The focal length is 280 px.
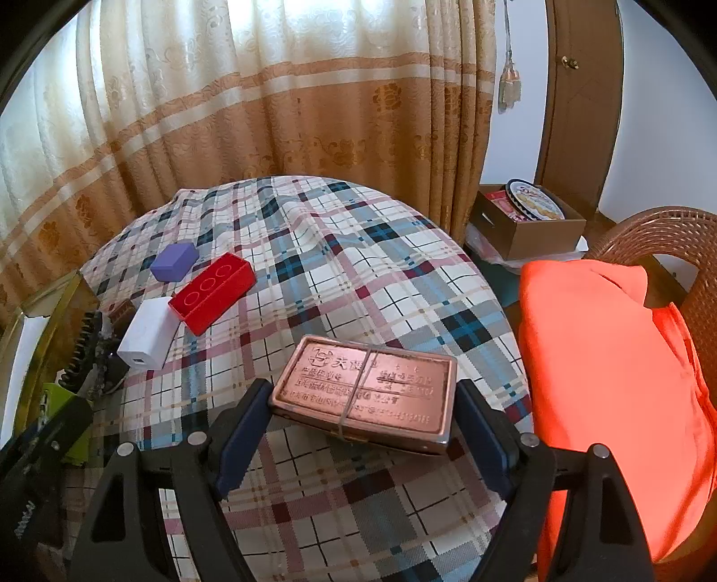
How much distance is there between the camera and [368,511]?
0.294 ft

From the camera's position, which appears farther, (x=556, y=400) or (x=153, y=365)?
(x=556, y=400)

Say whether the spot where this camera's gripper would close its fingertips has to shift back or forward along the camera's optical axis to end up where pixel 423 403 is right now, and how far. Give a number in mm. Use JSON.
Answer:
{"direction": "back", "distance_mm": 31}

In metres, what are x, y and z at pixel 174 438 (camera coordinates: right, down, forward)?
(-0.108, 0.075, 0.119)

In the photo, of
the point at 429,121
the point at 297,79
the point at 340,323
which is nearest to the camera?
the point at 340,323

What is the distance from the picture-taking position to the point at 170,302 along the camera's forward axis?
163mm

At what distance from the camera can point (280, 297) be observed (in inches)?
7.29

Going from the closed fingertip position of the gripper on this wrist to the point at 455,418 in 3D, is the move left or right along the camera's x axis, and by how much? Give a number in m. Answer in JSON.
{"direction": "right", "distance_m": 0.038}

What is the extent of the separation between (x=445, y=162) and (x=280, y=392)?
0.703 meters

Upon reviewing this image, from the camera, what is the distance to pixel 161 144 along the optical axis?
36.6 centimetres

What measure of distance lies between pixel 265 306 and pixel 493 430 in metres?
0.156

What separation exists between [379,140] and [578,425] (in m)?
0.722

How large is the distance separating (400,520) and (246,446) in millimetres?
66

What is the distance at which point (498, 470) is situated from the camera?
2.49 inches

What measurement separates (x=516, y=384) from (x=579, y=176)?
1.235m

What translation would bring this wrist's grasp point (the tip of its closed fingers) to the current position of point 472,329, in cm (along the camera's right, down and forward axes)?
(6.1, -2.5, 1.6)

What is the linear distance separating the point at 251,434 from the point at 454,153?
745 mm

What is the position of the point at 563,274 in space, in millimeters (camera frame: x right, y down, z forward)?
(282, -48, 306)

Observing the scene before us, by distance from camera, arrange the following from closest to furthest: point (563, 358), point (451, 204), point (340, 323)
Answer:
point (340, 323) < point (563, 358) < point (451, 204)

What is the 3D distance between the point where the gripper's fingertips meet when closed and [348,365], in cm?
1.9

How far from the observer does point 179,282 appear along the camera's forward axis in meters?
0.215

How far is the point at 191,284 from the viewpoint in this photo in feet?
0.569

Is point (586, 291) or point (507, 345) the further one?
point (586, 291)

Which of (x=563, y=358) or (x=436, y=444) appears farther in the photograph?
(x=563, y=358)

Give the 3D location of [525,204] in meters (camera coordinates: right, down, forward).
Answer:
(0.536, -0.340, 0.737)

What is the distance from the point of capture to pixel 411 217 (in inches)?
8.99

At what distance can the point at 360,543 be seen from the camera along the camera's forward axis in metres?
0.079
